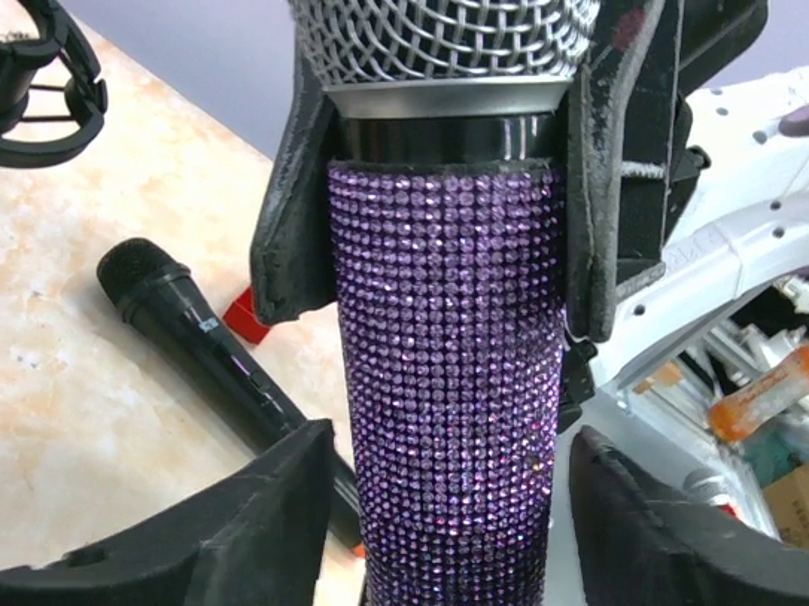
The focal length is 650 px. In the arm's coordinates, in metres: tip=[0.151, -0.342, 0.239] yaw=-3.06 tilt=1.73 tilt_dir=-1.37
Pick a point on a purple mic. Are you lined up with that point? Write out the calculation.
Purple mic: pixel (446, 73)
Where the gripper would land, going straight down: below the picture
Error right in the picture ≈ -0.049 m
Error up in the picture ≈ -0.014 m (measured parallel to the ground, though from here the point appears above the landing spot)
Picture right, in the arm's axes = (cos(yaw), sin(yaw)) = (cos(-3.06), sin(-3.06)) = (-0.997, -0.082)
Picture up, in the arm's axes = (-sin(yaw), cos(yaw)) = (0.082, -0.997)
Move = error right · picture right + error up · picture up = -0.049 · (-0.997, -0.082) + (-0.014) · (0.082, -0.997) = (0.048, 0.018) m
Target = tip + move = (0.151, -0.342) + (0.048, 0.018) = (0.199, -0.324) m
Length of the move = √(0.048² + 0.018²) = 0.051 m
Lined up (within 0.02 m)? 0.051 ≥ 0.02, so no
